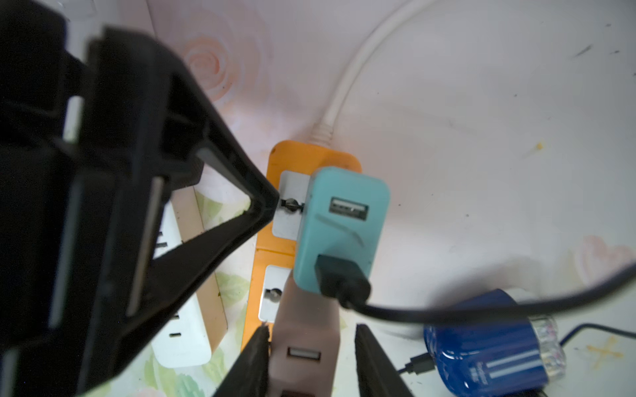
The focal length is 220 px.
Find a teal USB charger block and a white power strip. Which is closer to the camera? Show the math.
Teal USB charger block: at (345, 210), depth: about 9.0 cm
White power strip: at (180, 343), depth: about 15.6 cm
Depths: 9.0 < 15.6
Answer: teal USB charger block
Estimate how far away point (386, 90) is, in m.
0.137
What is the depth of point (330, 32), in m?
0.133
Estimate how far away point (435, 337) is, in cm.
14.4
